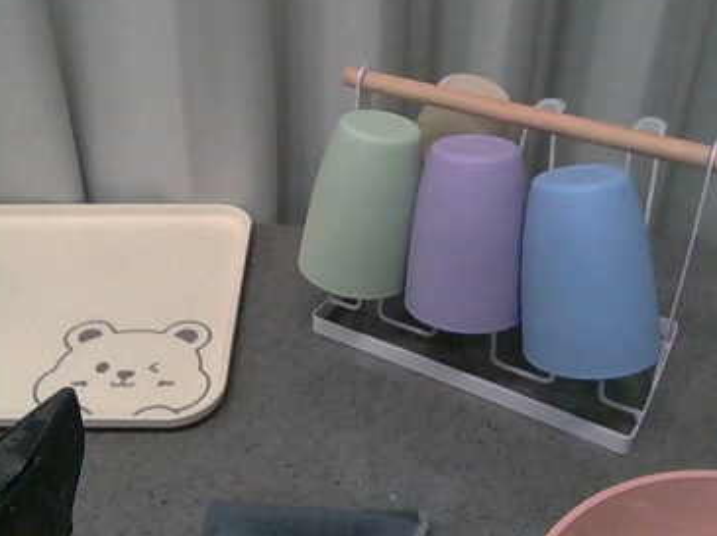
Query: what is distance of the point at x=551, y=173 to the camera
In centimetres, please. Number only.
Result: 44.6
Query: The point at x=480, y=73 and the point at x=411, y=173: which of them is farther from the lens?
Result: point at x=480, y=73
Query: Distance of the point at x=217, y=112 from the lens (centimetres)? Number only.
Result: 65.6
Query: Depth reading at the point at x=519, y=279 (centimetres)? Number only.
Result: 47.2
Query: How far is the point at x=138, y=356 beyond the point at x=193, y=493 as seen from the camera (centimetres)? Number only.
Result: 9.4
